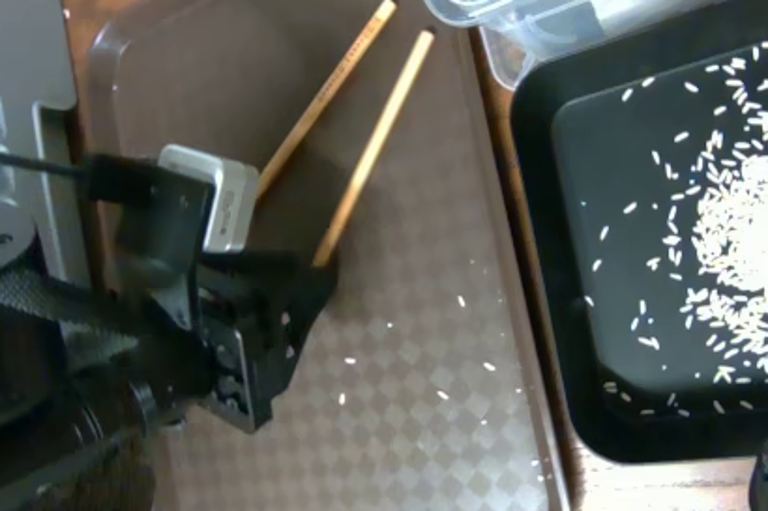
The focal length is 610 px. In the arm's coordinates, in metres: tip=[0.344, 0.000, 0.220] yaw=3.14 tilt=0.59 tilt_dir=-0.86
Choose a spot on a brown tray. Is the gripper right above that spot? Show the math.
Brown tray: pixel (418, 468)
Going straight down, the gripper lands at: (631, 336)
Error right in the picture ≈ -0.119 m
Error up in the picture ≈ -0.083 m
Picture right, in the arm's axes = (cos(yaw), sin(yaw)) = (cos(3.14), sin(3.14)) = (-1.000, 0.002)
Picture up, in the arm's axes = (-sin(yaw), cos(yaw)) = (-0.002, -1.000)
Move = error right × picture right + error up × picture up = -0.119 × (-1.000, 0.002) + (-0.083) × (-0.002, -1.000) = (0.119, 0.083) m
New position = tip + move = (0.344, 0.000) + (0.119, 0.083) = (0.463, 0.083) m
Length of the move = √(0.119² + 0.083²) = 0.145 m
Lined up (within 0.02 m)? 0.145 ≥ 0.02, so no
